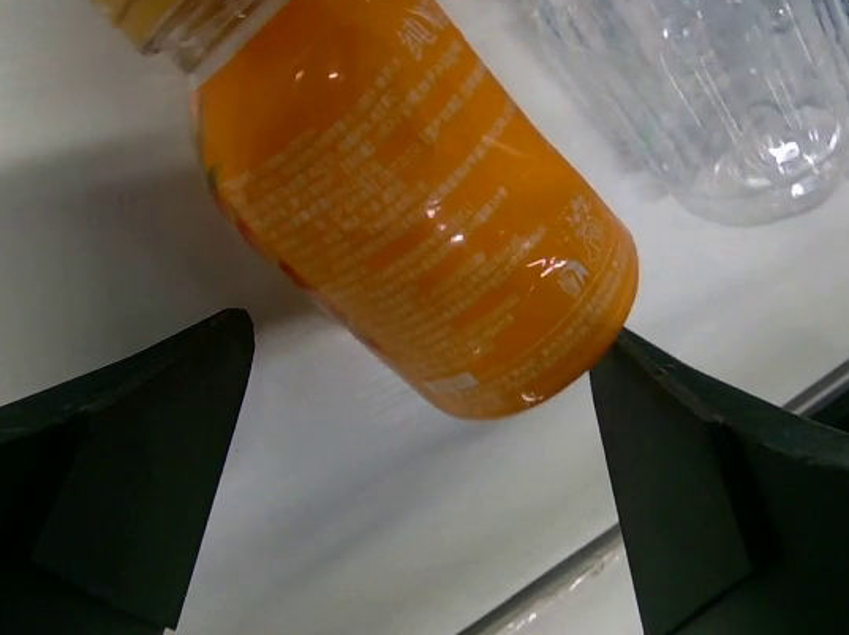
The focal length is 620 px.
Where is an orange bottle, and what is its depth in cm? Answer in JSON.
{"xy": [369, 154], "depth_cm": 10.2}
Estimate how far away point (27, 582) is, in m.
0.073
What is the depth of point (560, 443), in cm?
22.9
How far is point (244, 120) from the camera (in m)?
0.102
